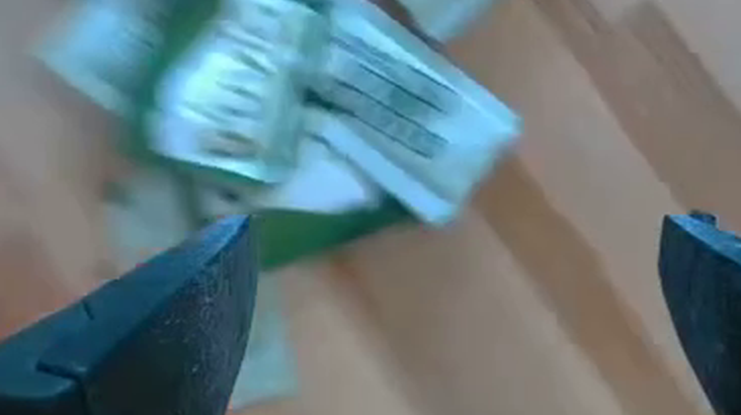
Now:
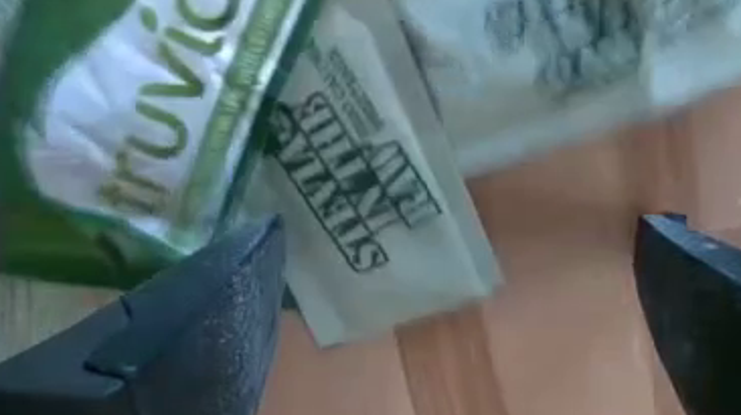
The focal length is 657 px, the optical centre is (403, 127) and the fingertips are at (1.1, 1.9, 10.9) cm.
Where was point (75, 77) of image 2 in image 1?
[187, 79]
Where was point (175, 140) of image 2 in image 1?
[255, 106]
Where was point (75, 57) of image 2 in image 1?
[182, 69]
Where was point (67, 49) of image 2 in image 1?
[176, 66]
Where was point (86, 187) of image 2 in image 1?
[199, 146]
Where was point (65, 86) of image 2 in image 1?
[181, 85]
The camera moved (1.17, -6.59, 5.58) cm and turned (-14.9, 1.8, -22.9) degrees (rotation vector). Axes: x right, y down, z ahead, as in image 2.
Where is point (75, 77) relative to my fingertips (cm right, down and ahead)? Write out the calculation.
Same point in image 1: (187, 79)
Lens distortion: small
Without the rotation = (187, 79) rotated by (14.9, -1.8, 22.9) degrees = (222, -191)
Shift in y = -191 - 77 = -268 px
Pixels from centre = -191 - 127 = -318 px
Depth = (focal length * move down - pixels from centre * move ahead) / shift = (657 * (-6.59) - (-318) * 5.58) / (-268) = (-4329.63 - (-1774.44)) / (-268) = -2555.19 / (-268) = 9.5 cm
Right of the camera = (x - centre x) * depth / focal length = (75 - 403) * 9.5 / 657 = -4.7 cm
Down from the camera = (y - centre y) * depth / focal length = (77 - 127) * 9.5 / 657 = -0.7 cm
Offset = (right, down, depth) - fingertips = (-4.7, -0.7, 9.5) - (1.1, 1.9, 10.9) = (-5.8, -2.6, -1.4) cm
If I closed now, would that point be between the fingertips? no
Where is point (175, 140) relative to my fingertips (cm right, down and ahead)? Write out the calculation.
Same point in image 1: (255, 106)
Lens distortion: small
Without the rotation = (255, 106) rotated by (14.9, -1.8, 22.9) degrees = (281, -132)
Shift in y = -132 - 140 = -272 px
Pixels from centre = -132 - 127 = -259 px
Depth = (focal length * move down - pixels from centre * move ahead) / shift = (657 * (-6.59) - (-259) * 5.58) / (-272) = (-4329.63 - (-1445.22)) / (-272) = -2884.41 / (-272) = 10.6 cm
Right of the camera = (x - centre x) * depth / focal length = (175 - 403) * 10.6 / 657 = -3.7 cm
Down from the camera = (y - centre y) * depth / focal length = (140 - 127) * 10.6 / 657 = 0.2 cm
Offset = (right, down, depth) - fingertips = (-3.7, 0.2, 10.6) - (1.1, 1.9, 10.9) = (-4.8, -1.7, -0.3) cm
If I closed now, would that point be between the fingertips? maybe
